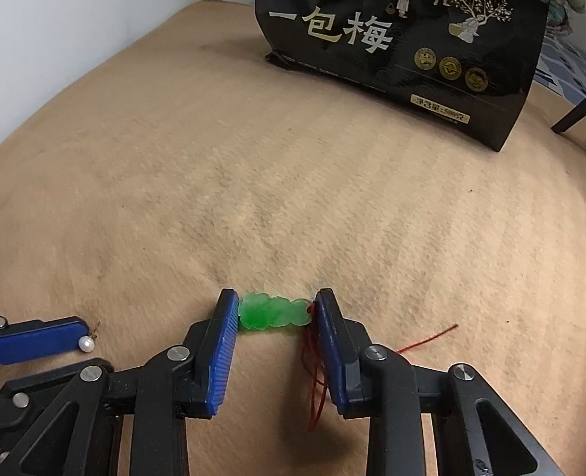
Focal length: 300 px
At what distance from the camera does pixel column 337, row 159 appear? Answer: It's about 17.1 cm away.
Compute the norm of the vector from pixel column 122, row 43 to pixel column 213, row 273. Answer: approx 42.2 cm
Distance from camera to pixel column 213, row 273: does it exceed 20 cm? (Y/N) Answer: N
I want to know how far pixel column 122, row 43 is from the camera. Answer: 32.0 cm from the camera.
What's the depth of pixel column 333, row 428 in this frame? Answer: Close to 9.6 cm.
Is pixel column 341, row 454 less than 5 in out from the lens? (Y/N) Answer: Y
